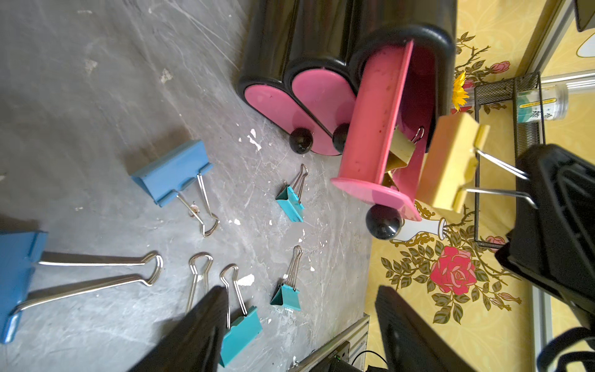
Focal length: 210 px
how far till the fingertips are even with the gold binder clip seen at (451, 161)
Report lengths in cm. Around 5.5 centimeters.
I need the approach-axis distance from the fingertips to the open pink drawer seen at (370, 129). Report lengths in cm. Around 6.4 centimeters.
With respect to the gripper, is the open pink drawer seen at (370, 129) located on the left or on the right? Right.
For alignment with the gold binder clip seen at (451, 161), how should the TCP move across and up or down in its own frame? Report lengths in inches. Right: 3.6 inches / up: 1.6 inches.
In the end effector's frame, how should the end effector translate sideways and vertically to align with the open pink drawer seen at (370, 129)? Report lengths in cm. Right: 4.4 centimeters / up: 5.7 centimeters.
